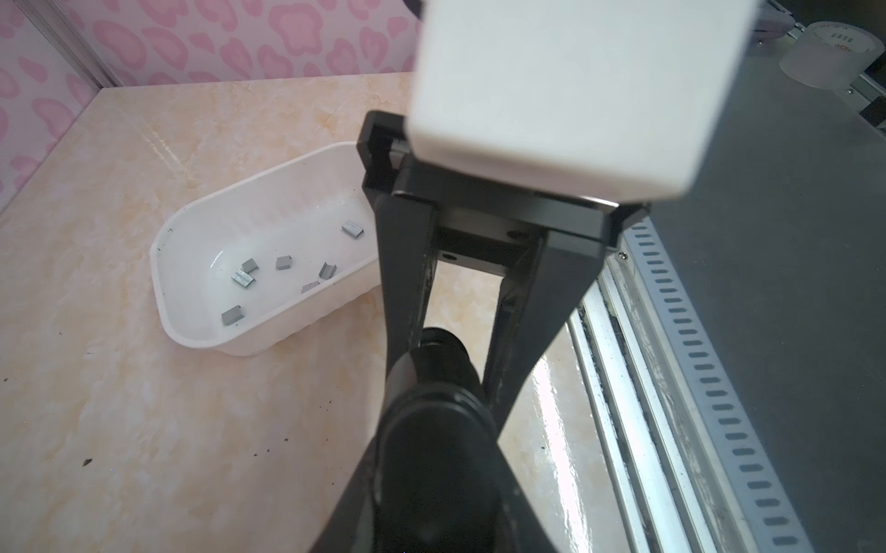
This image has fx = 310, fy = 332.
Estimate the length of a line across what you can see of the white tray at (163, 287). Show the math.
True span ~ 16.8 cm
Edge pixels: (236, 183), (299, 330)
Span in the image = sqrt((299 - 236)**2 + (330 - 183)**2) = 160 px
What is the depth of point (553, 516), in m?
0.24
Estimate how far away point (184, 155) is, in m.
0.46
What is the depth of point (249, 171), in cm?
43.9
